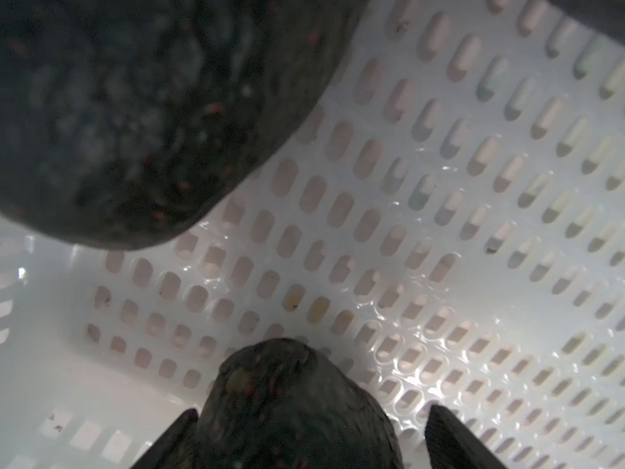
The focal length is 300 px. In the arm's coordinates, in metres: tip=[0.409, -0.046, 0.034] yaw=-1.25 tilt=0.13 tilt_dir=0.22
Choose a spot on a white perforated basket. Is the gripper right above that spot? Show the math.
White perforated basket: at (496, 234)
Where the gripper would land: (309, 377)
Gap right in the image ≈ 0.059 m
Gap up in the image ≈ 0.052 m
Image right, in the arm's axes = (cos(yaw), sin(yaw)) = (cos(-1.25), sin(-1.25)) = (0.315, -0.949)
Image up, in the arm's axes = (-sin(yaw), cos(yaw)) = (0.949, 0.315)
Move = gap right × image right + gap up × image up = 0.059 × (0.315, -0.949) + 0.052 × (0.949, 0.315) = (0.068, -0.040) m
Goal = tip + move = (0.409, -0.046) + (0.068, -0.040) = (0.477, -0.086) m
Distance to move = √(0.068² + (-0.040)²) = 0.079 m
Lined up (within 0.02 m)? 0.079 ≥ 0.02, so no
